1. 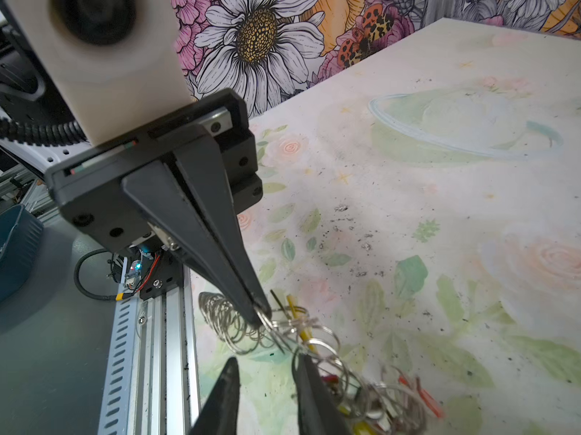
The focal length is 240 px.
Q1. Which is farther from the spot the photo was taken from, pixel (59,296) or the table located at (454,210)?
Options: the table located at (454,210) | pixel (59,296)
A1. pixel (59,296)

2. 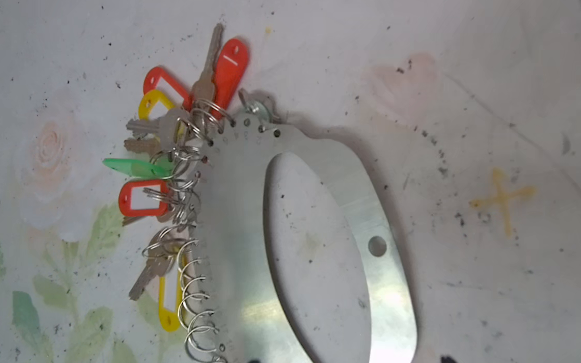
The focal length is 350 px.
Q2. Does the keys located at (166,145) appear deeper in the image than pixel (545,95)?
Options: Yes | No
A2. Yes

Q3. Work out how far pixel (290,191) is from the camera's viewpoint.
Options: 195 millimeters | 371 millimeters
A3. 195 millimeters

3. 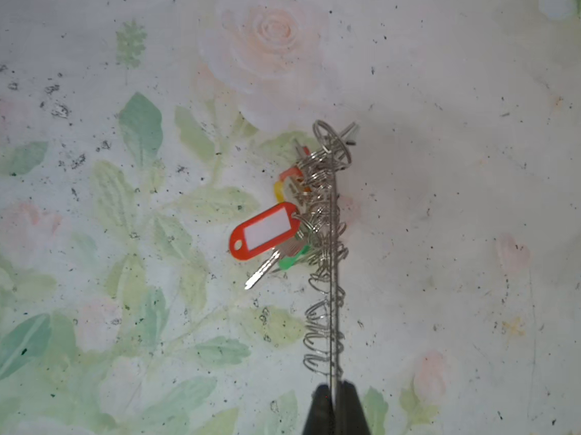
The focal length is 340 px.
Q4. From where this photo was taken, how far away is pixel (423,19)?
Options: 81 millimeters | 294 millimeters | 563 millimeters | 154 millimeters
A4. 294 millimeters

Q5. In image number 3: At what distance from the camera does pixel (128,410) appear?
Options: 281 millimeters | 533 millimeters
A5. 281 millimeters

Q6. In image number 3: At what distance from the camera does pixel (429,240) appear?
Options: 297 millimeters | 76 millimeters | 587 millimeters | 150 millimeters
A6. 297 millimeters

